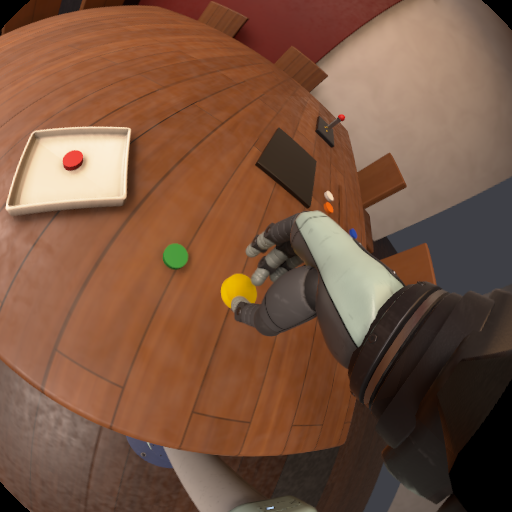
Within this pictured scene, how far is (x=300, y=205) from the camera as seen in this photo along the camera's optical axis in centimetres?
51.1

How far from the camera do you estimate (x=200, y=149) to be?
1.233ft

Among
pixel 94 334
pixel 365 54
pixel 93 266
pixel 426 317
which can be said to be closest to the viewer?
pixel 426 317

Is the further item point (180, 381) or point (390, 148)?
point (390, 148)

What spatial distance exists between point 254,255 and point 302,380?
0.938ft

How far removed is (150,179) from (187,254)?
0.145 meters

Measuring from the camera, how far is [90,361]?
0.168 metres

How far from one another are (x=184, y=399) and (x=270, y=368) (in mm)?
152

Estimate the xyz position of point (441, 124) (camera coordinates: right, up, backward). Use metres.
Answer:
(1.874, 1.328, -1.155)

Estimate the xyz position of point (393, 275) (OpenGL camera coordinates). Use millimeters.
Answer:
(59, -8, -74)

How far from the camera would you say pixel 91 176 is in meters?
0.225

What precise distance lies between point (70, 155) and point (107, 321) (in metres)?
0.258

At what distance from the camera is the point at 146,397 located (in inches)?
7.55

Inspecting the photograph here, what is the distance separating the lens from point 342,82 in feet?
4.271

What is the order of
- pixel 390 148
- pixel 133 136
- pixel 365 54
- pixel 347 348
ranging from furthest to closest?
pixel 390 148, pixel 365 54, pixel 133 136, pixel 347 348

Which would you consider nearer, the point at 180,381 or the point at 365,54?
the point at 180,381

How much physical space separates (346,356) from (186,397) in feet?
0.822

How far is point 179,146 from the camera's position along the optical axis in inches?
13.66

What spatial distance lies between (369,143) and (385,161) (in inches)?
34.21

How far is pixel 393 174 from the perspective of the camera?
99.5 centimetres

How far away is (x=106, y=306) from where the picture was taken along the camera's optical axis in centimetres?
20.4

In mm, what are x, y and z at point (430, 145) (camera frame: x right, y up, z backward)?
(1852, 1173, -1396)

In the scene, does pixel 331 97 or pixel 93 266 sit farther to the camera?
pixel 331 97
